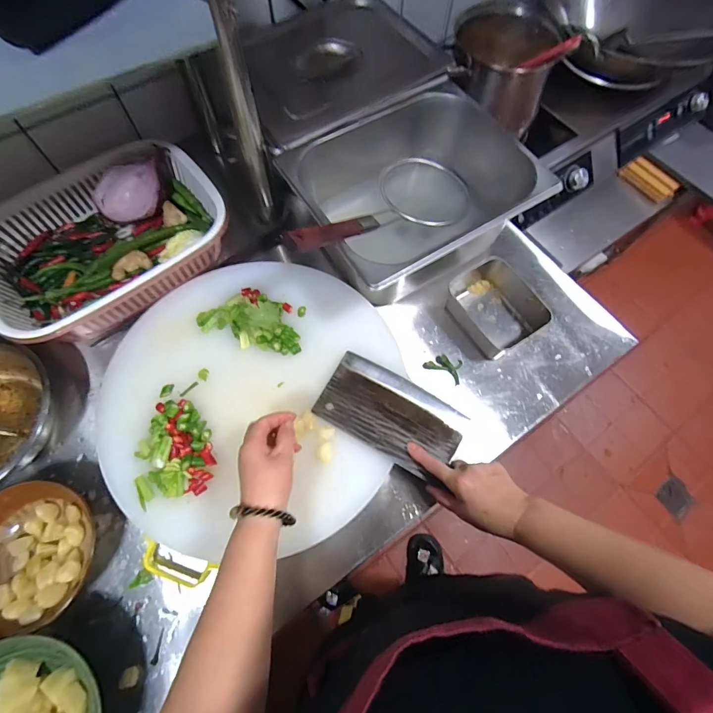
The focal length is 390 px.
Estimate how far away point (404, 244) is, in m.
0.535
